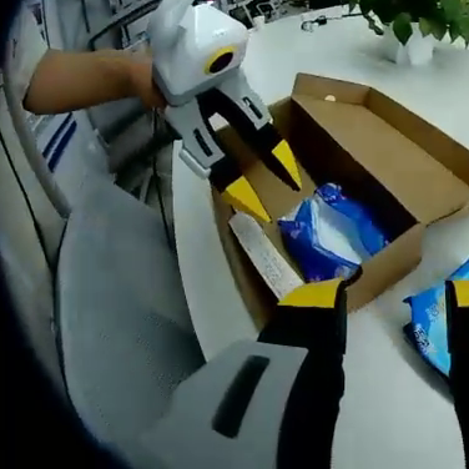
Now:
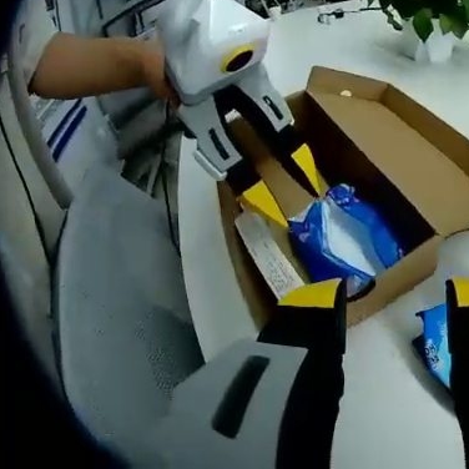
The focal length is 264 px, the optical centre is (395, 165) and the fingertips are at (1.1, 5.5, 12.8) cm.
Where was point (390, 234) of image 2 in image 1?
[375, 227]
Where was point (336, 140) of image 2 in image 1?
[322, 142]
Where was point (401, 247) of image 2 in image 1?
[386, 239]
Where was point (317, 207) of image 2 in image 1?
[306, 206]
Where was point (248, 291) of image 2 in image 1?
[245, 288]
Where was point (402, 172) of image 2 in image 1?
[387, 170]
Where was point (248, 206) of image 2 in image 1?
[242, 204]
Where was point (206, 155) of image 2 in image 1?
[191, 153]
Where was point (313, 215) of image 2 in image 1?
[303, 214]
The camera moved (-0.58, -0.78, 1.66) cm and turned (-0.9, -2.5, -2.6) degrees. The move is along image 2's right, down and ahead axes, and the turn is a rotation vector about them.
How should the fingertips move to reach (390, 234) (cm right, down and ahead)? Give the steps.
Same point in image 1: (375, 227)
Lens distortion: small
Corrected for the turn = (375, 227) rotated by (0.9, 2.5, 2.6) degrees = (384, 222)
Parallax in y = 222 - 234 = -12 px
Pixels from centre = 222 - 165 = 57 px
Depth = (focal length * move down - pixels from centre * move ahead) / parallax = (264 * (-0.78) - 57 * 1.66) / (-12) = (-205.92 - 94.62) / (-12) = -300.54 / (-12) = 25.0 cm
Right of the camera = (x - centre x) * depth / focal length = (390 - 395) * 25.0 / 264 = -0.5 cm
Down from the camera = (y - centre y) * depth / focal length = (234 - 165) * 25.0 / 264 = 6.5 cm
Offset = (right, down, depth) - fingertips = (-0.5, 6.5, 25.0) - (1.1, 5.5, 12.8) = (-1.6, 1.0, 12.2) cm
Between the fingers? no
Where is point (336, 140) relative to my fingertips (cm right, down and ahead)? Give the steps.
Same point in image 1: (322, 142)
Lens distortion: small
Corrected for the turn = (322, 142) rotated by (0.9, 2.5, 2.6) degrees = (335, 135)
Parallax in y = 135 - 140 = -5 px, too small to triangulate
Estimated depth: about 31.2 cm
Right of the camera: about -7.2 cm
Down from the camera: about -3.1 cm
Offset = (right, down, depth) - fingertips = (-7.2, -3.1, 31.2) - (1.1, 5.5, 12.8) = (-8.3, -8.6, 18.4) cm
Between the fingers? no
